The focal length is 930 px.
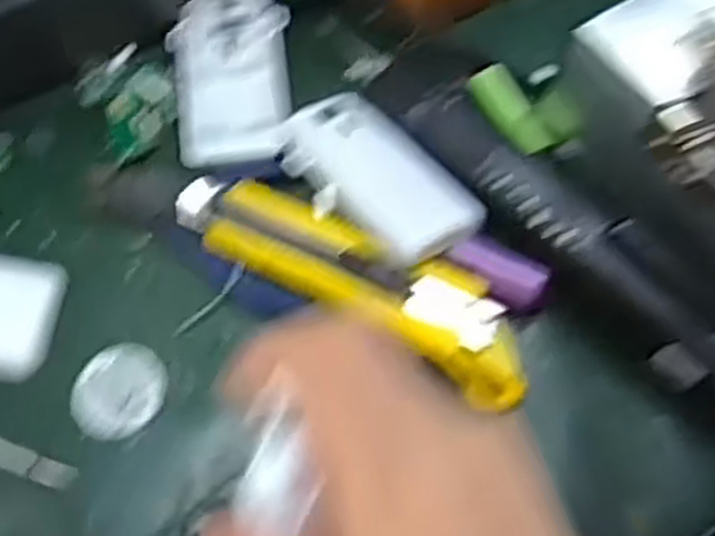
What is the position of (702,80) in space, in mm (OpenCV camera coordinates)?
(130, -73, 373)

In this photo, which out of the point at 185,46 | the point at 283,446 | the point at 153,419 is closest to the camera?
the point at 283,446

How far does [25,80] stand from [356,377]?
267mm

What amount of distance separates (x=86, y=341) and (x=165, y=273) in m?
0.044

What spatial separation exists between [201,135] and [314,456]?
0.204 metres

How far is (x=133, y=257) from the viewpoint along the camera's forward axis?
0.405 meters

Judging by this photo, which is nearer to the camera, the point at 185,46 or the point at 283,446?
the point at 283,446

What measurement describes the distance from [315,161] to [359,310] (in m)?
0.070

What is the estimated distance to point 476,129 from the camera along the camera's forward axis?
1.367ft

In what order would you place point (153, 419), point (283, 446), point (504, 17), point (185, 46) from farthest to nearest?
point (504, 17) > point (185, 46) > point (153, 419) > point (283, 446)

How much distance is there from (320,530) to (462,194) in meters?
0.192

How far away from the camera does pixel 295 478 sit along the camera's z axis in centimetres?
25.8

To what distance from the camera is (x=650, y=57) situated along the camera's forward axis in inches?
16.23

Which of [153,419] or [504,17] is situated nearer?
[153,419]

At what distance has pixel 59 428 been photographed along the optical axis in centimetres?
36.8

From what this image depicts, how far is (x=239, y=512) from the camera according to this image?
0.832 feet

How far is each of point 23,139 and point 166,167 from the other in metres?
0.069

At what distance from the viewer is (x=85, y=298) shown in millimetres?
395

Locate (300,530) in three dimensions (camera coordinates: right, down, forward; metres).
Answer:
(-0.016, 0.068, 0.257)

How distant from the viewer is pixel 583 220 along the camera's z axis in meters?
0.395

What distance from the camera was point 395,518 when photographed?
0.262 metres

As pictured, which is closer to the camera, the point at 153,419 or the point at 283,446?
the point at 283,446

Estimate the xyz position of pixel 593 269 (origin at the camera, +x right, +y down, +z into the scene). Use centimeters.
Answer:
(9.2, -0.2, 39.6)
